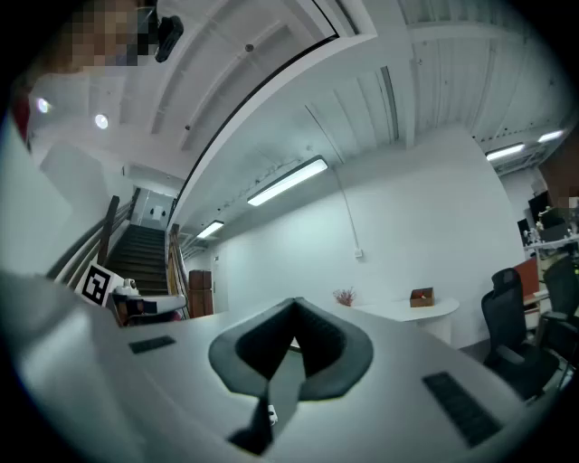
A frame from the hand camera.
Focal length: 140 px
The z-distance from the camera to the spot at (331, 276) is 1.61 metres.
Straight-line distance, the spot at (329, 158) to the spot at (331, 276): 1.56 metres.
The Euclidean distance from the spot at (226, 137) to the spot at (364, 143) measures 1.60 metres.
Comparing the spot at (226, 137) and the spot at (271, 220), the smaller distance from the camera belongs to the spot at (226, 137).
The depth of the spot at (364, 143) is 1.47 metres.
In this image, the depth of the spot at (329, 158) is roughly 1.72 metres.
